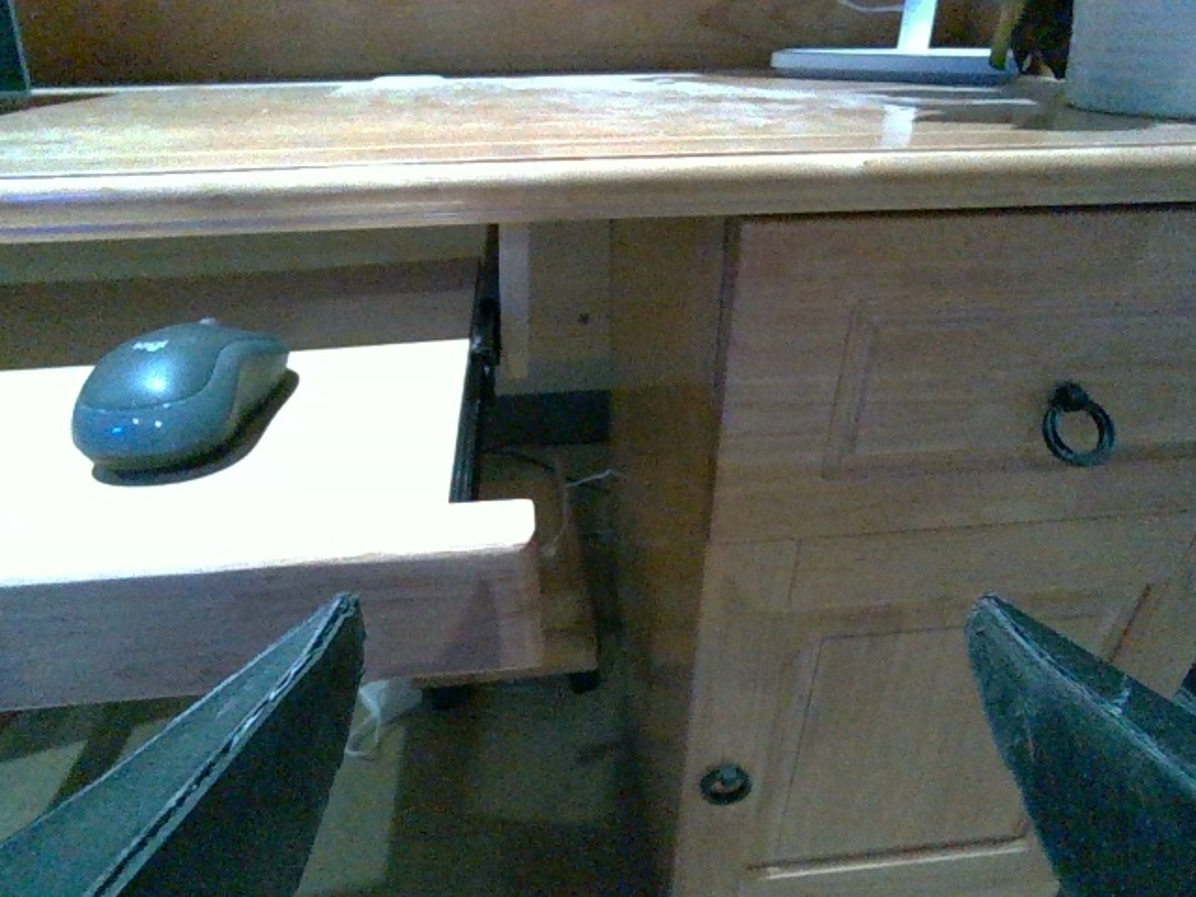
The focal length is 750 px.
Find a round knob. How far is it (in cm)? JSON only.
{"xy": [1069, 400], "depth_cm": 39.5}
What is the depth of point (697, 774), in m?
0.582
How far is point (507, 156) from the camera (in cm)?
32.6
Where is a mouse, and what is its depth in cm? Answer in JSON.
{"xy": [172, 393], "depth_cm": 25.0}
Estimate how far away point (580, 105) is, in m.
0.498
